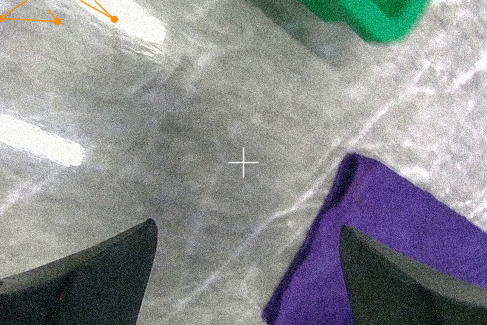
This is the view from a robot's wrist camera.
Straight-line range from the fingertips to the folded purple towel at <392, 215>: 189 mm.
